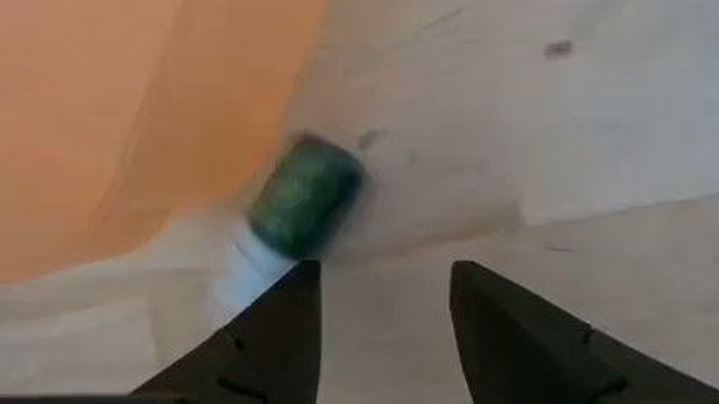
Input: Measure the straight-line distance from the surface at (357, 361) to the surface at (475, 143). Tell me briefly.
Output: That's roughly 5.8 cm.
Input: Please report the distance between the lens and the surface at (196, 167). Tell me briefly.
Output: It's 13.4 cm away.
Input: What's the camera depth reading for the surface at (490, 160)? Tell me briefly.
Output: The depth is 12.4 cm.
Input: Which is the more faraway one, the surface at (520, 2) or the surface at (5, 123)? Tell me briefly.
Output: The surface at (5, 123), it's more distant.
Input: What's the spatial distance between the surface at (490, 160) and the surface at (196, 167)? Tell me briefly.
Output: 7.2 cm
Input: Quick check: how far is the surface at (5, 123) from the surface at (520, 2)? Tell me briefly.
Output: Around 13.8 cm, point to point.
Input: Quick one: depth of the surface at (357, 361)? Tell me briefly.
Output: Maybe 13.0 cm.
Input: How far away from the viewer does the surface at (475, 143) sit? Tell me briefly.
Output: The depth is 12.4 cm.
